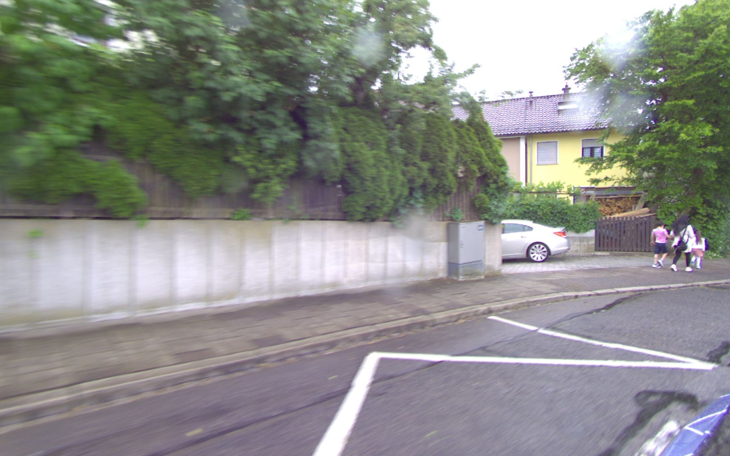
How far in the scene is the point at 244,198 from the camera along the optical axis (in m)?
6.37

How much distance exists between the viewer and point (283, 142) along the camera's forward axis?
5.91 meters

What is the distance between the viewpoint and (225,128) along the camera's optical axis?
549 centimetres

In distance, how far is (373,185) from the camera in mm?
7422

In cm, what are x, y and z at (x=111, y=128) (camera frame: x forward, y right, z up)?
(497, -303, 114)

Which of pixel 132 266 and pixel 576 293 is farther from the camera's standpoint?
pixel 576 293

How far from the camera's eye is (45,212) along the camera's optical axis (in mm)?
4776

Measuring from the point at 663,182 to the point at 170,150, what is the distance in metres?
16.3

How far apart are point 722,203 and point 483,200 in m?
11.7

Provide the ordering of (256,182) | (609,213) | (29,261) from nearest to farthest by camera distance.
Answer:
(29,261), (256,182), (609,213)

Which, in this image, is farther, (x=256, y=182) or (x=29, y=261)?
(x=256, y=182)

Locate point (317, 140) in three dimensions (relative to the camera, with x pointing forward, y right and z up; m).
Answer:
(6.30, -0.71, 1.26)

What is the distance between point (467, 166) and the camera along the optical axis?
9182mm

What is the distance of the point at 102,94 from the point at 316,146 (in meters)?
2.79

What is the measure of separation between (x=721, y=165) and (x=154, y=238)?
60.7 feet

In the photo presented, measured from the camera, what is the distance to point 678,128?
13606 millimetres

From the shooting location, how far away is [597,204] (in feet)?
51.1

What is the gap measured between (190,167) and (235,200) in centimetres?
119

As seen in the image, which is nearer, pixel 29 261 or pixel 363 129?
pixel 29 261

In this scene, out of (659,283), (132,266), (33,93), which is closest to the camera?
(33,93)

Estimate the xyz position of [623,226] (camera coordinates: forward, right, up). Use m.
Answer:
(15.88, 9.56, 0.05)

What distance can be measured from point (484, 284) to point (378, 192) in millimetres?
2872

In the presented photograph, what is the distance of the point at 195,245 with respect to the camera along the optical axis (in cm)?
585
